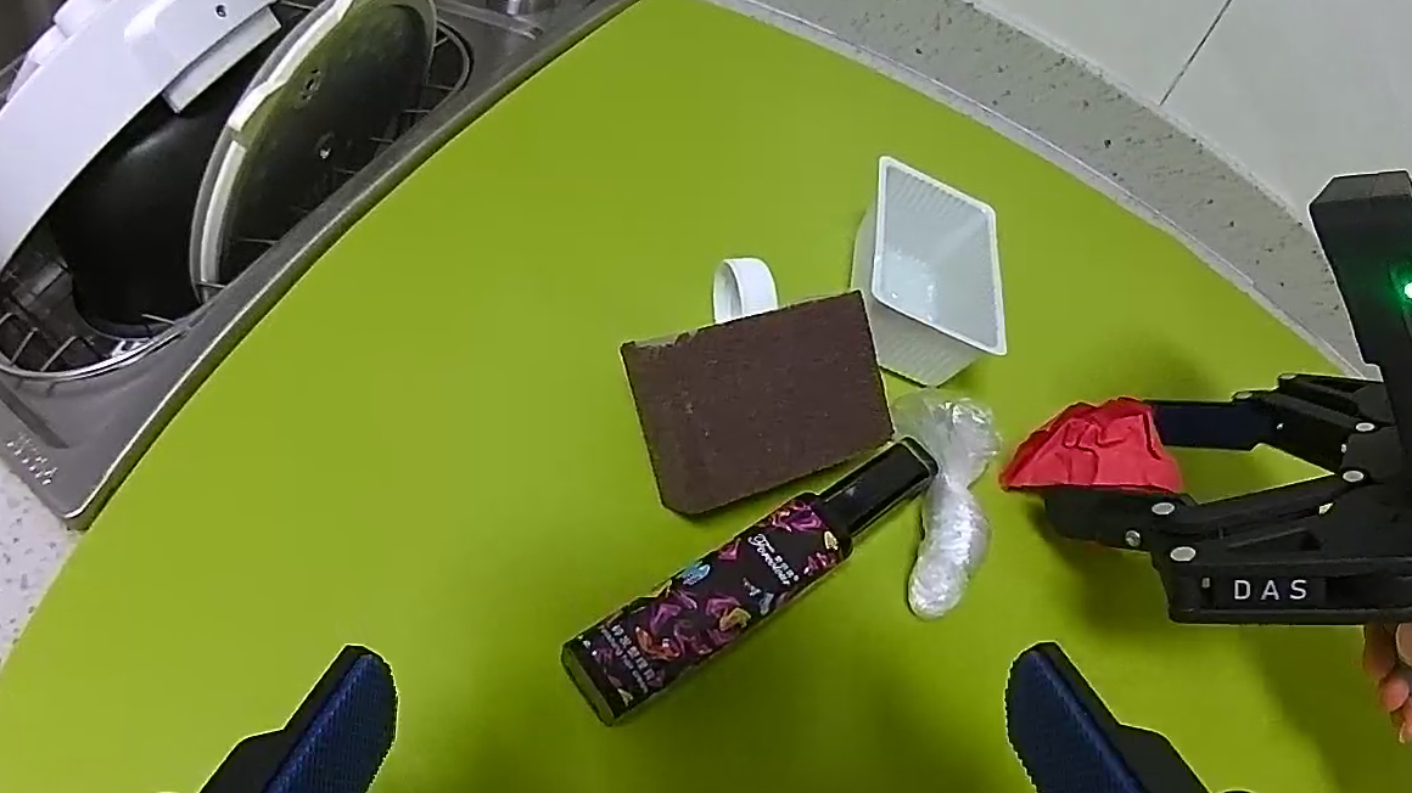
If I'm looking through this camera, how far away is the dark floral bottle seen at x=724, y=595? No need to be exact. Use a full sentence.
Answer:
The distance between the lens and the dark floral bottle seen at x=724, y=595 is 187 mm.
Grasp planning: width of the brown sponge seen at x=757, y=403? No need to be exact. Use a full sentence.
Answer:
From the image, the width of the brown sponge seen at x=757, y=403 is estimated at 48 mm.
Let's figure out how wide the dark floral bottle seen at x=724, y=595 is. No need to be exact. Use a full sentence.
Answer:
The width of the dark floral bottle seen at x=724, y=595 is 22 mm.
